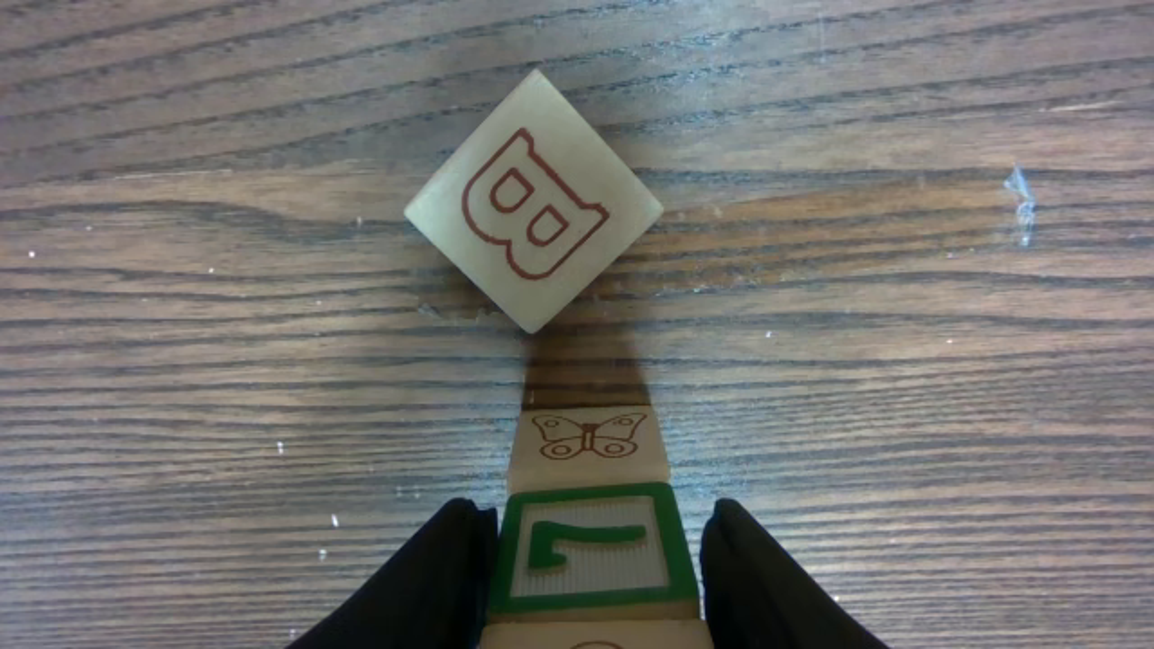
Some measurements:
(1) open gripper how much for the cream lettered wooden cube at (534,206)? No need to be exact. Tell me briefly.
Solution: Something like 3 cm.
